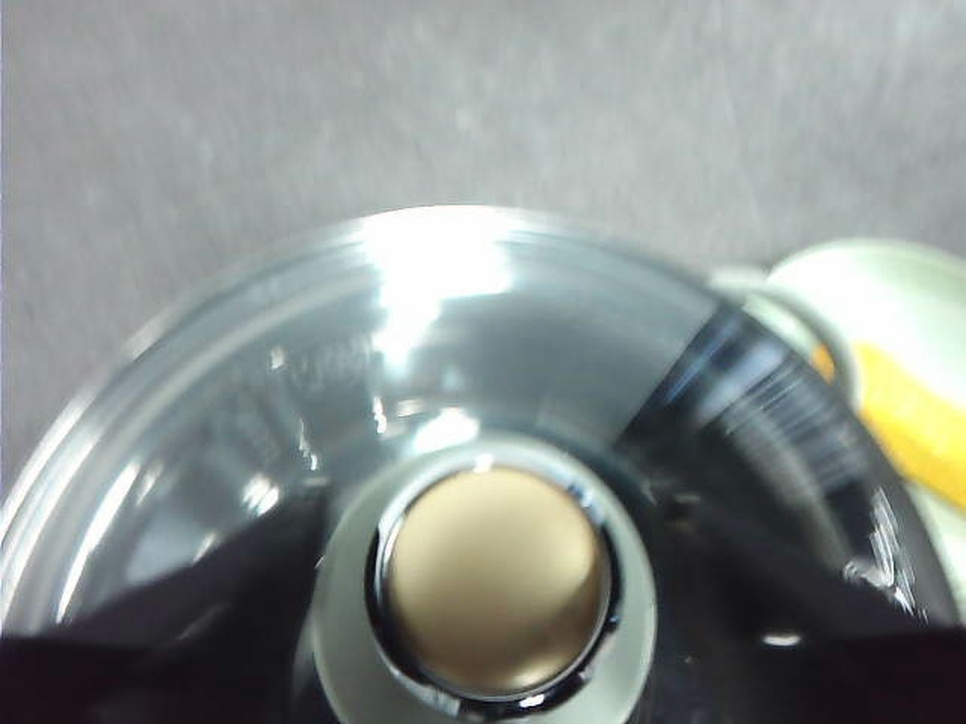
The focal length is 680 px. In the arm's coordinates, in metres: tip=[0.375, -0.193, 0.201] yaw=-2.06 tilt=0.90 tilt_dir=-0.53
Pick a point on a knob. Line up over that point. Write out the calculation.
Knob: pixel (491, 579)
Where the gripper would land: (493, 501)
Offset right in the image ≈ -0.001 m
Offset up in the image ≈ -0.015 m
Image right, in the arm's axes = (cos(yaw), sin(yaw)) = (cos(-2.06), sin(-2.06)) = (-0.470, -0.883)
Image up, in the arm's axes = (-sin(yaw), cos(yaw)) = (0.883, -0.470)
Move = offset right * image right + offset up * image up = -0.001 * (-0.470, -0.883) + (-0.015) * (0.883, -0.470) = (-0.013, 0.008) m
New position = tip + move = (0.375, -0.193) + (-0.013, 0.008) = (0.362, -0.185) m
Length of the move = sqrt((-0.013)^2 + 0.008^2) = 0.015 m
Lined up before moving (within 0.02 m)? 0.015 < 0.02, so yes
